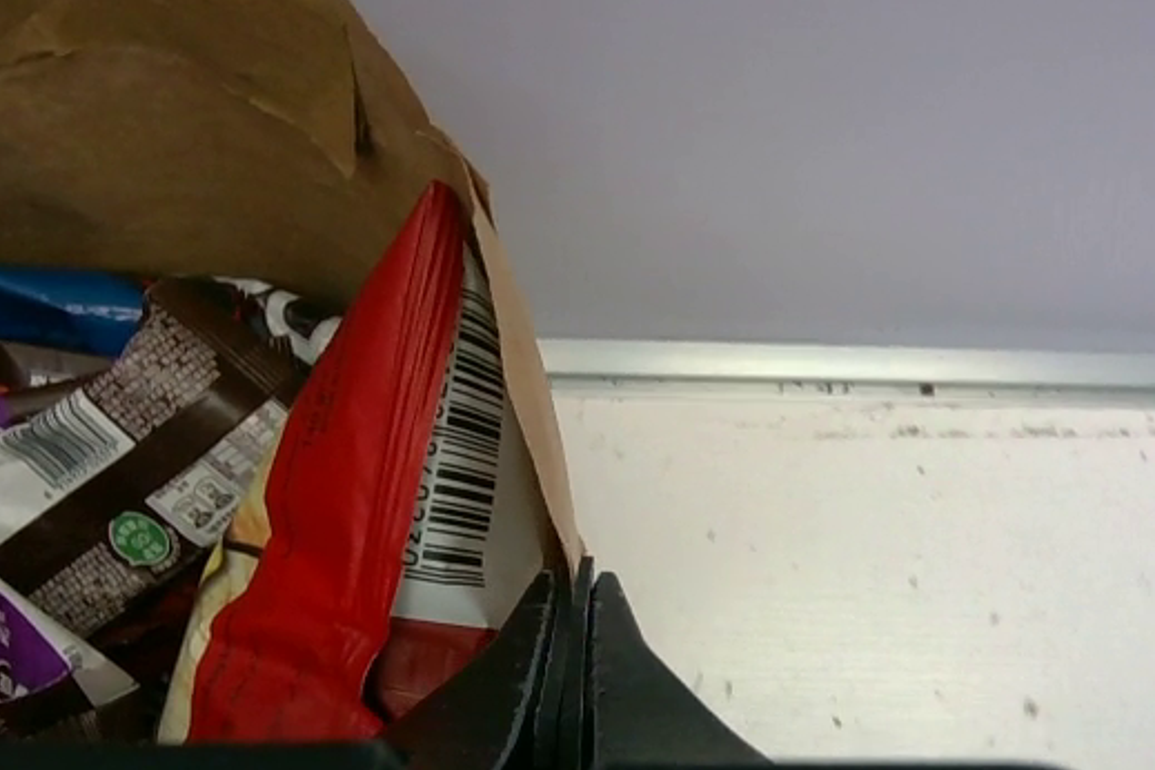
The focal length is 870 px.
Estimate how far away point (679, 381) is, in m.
0.472
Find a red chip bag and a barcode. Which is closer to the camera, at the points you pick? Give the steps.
Red chip bag: pixel (285, 635), depth ≈ 15.9 cm
Barcode: pixel (67, 441), depth ≈ 20.8 cm
Compare the depths: 15.9 < 20.8
Answer: red chip bag
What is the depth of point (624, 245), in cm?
38.7
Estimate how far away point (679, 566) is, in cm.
43.3
